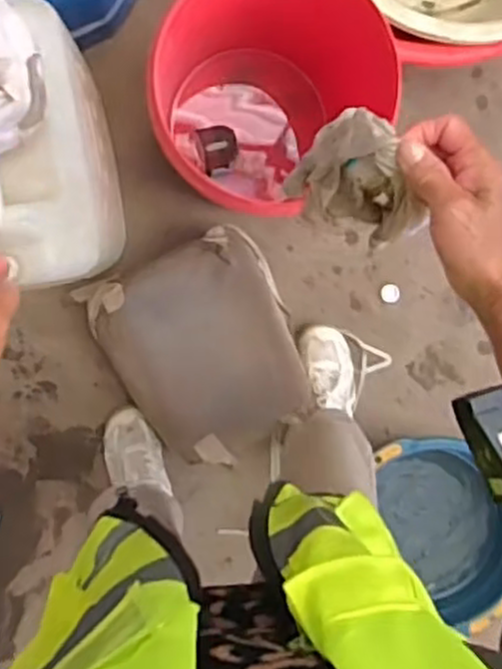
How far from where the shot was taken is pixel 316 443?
35.14 inches

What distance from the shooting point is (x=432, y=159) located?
472mm

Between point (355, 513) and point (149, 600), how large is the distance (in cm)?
21.1

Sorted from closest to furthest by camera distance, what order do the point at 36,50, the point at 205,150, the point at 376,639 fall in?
the point at 376,639 < the point at 36,50 < the point at 205,150

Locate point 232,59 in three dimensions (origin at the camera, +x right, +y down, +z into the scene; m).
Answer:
(-0.029, -0.426, 1.138)

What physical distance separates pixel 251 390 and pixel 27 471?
1.502ft

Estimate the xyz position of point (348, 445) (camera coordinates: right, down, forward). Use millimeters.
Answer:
(120, 135, 921)

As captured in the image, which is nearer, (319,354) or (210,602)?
(210,602)

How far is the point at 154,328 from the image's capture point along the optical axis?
116.8 centimetres

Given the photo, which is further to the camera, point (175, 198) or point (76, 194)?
point (175, 198)

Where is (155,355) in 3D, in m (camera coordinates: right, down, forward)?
(-0.151, 0.033, 1.175)

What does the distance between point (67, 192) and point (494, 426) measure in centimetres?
60.0

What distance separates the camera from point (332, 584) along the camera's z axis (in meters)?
0.415

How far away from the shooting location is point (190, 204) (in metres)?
1.287

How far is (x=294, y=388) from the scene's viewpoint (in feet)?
3.947

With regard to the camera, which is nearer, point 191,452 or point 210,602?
point 210,602

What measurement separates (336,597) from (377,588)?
2.2 cm

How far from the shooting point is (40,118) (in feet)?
2.674

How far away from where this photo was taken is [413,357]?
1355 millimetres

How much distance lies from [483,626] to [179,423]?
24.65 inches

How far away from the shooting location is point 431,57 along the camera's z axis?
1118 millimetres

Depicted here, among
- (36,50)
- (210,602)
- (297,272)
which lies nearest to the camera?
(210,602)

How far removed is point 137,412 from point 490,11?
2.999ft
